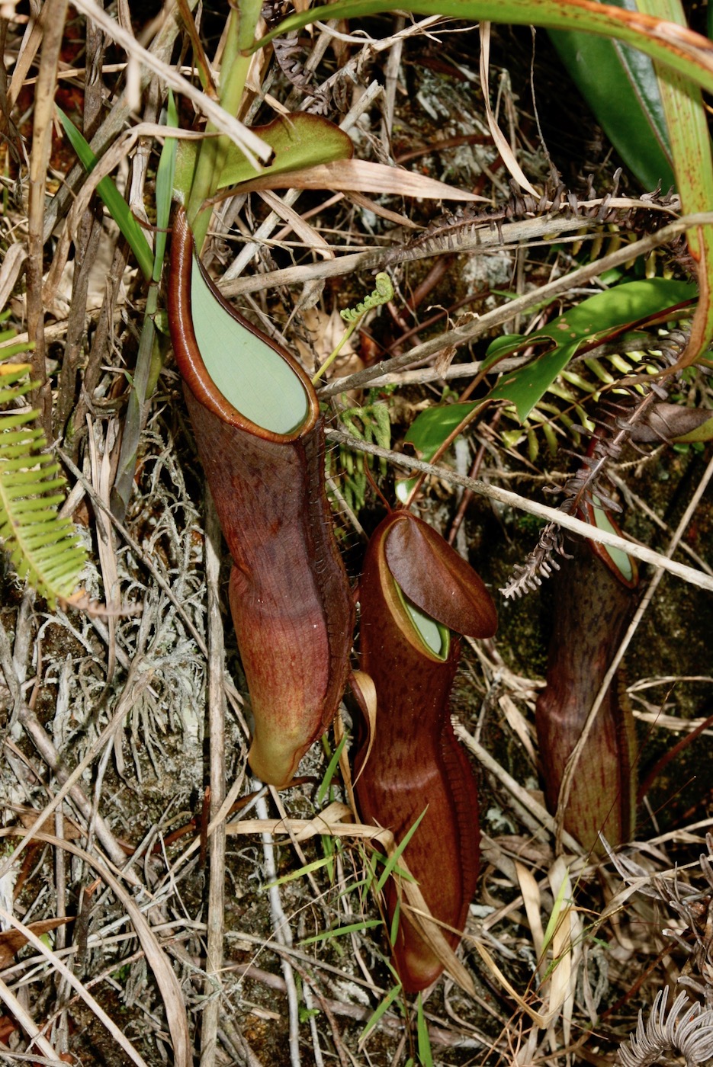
Any idea how wide the dry brown leaf located at column 357, row 181 is?
A: 0.02 m
B: 0.01 m
-> B
Longest side of the pitcher mouth located at column 232, row 355 — how long?
A: 0.16 m
B: 0.07 m
-> B
Sanity check: how long is the dry brown leaf located at column 357, row 181 really?
A: 0.04 m
B: 0.08 m
C: 0.05 m
D: 0.12 m
-> B
Which is further into the scene, the glossy green leaf located at column 582, row 333 or the pitcher mouth located at column 232, row 355?
A: the glossy green leaf
B: the pitcher mouth
-> A
